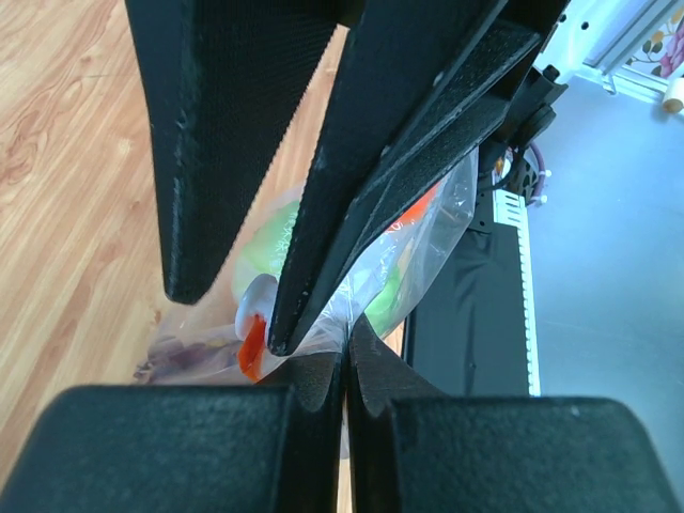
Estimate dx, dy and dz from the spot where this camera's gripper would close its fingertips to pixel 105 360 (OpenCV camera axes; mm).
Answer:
(-181, 55, 159)

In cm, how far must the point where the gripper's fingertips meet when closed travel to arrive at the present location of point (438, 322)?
26.2

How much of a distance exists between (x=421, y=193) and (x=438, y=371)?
301 mm

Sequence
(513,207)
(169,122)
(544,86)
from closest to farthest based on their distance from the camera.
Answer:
1. (169,122)
2. (544,86)
3. (513,207)

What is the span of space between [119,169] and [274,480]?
1.363ft

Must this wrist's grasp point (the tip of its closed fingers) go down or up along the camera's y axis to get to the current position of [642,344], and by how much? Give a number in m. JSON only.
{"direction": "down", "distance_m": 0.072}

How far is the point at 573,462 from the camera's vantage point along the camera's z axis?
0.03 metres

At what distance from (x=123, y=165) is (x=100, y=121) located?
56 mm

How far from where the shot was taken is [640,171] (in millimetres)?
584

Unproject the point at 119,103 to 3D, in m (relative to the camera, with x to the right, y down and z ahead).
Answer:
(-0.228, -0.155, 0.409)

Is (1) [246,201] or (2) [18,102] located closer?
(1) [246,201]

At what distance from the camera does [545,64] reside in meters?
0.35

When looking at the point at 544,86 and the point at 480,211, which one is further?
the point at 480,211

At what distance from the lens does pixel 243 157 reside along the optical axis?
0.271 ft

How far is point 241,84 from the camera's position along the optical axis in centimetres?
7.1

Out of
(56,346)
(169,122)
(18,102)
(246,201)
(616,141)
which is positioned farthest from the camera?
(616,141)

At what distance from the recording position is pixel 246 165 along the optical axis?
3.37 inches

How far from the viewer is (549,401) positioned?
33 millimetres

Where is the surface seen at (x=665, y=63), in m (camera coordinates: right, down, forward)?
(0.555, -0.344, 0.724)

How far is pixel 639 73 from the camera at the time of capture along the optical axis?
0.70m

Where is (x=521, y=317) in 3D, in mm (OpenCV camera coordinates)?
(173, 59, 419)

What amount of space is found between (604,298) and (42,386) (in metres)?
0.53

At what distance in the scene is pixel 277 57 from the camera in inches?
2.97

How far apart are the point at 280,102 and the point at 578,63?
35.6 centimetres

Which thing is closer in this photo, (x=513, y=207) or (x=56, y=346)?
(x=56, y=346)

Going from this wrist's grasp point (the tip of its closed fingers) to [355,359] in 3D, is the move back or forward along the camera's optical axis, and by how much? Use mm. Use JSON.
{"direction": "back", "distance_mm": 55}

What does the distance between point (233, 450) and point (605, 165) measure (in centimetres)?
66.5
